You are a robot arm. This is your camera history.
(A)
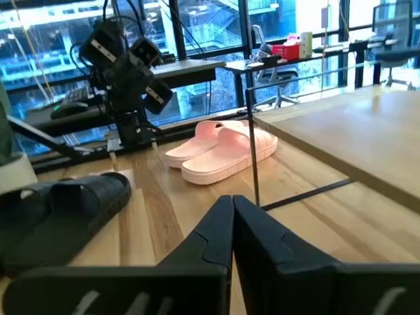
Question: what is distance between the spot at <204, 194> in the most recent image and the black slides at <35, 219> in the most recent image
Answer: 26.8 centimeters

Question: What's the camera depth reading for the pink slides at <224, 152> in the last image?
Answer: 57.3 centimeters

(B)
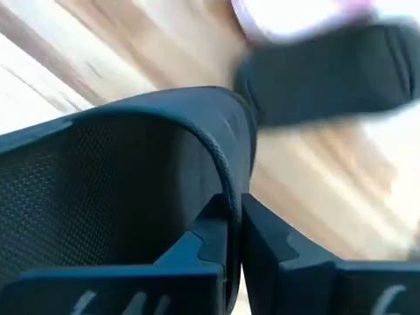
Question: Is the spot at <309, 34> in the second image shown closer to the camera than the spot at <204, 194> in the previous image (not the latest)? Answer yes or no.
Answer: yes

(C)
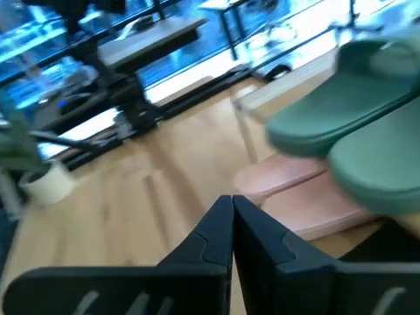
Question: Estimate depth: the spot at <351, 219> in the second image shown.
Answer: 30.4 centimeters

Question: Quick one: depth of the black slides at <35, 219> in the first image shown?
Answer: 42.4 centimeters

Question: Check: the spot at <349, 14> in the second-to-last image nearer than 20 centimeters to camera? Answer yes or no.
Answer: no

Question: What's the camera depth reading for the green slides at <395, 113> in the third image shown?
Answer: 24.2 centimeters

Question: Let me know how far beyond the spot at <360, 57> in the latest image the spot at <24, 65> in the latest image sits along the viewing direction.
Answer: 280.5 centimeters

